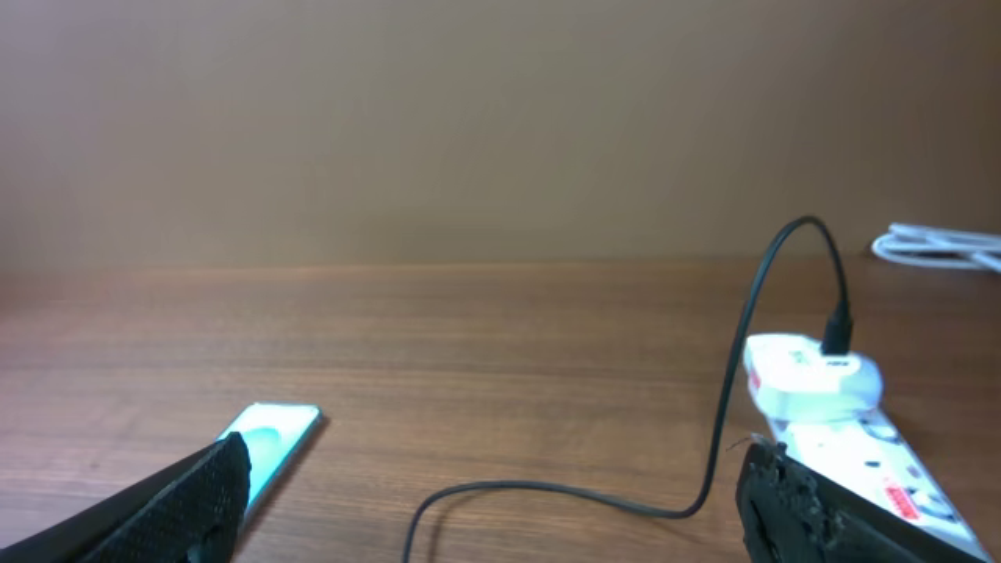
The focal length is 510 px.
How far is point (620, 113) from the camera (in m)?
0.555
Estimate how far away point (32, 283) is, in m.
0.744
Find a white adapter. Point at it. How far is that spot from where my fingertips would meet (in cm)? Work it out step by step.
Where the fingertips would meet: pixel (494, 466), depth ~ 9.5 cm
White adapter: pixel (807, 385), depth ~ 30.7 cm
Forward = object depth - fingertip depth = 30.7 - 9.5 = 21.2 cm
Right of the fingertips ~ 19.0 cm
Down from the fingertips ~ 2.9 cm
Total distance = sqrt(forward**2 + right**2 + down**2) = sqrt(21.2**2 + 19.0**2 + 2.9**2) = 28.6 cm
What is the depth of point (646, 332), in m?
0.475
